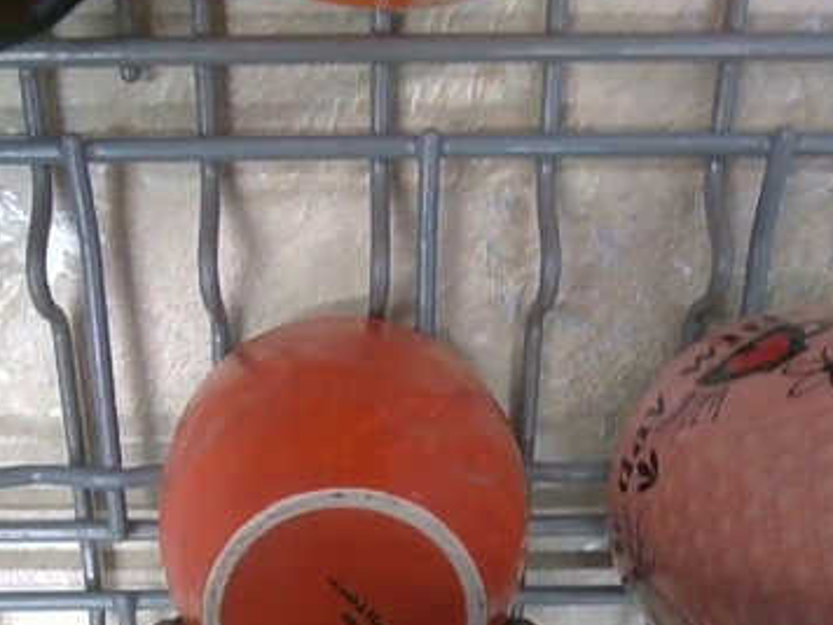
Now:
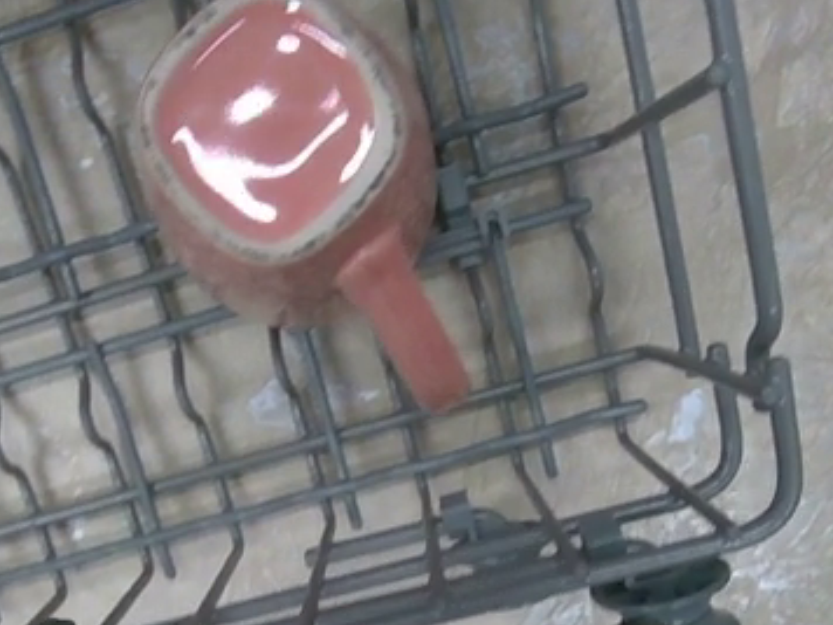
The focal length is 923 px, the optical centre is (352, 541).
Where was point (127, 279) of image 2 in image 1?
hidden
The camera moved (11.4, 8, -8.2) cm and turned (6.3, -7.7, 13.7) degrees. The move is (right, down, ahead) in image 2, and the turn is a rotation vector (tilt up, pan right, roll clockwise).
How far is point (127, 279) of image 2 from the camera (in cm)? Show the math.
Same point in image 1: hidden, so can't triangulate
Estimated depth: about 26.1 cm
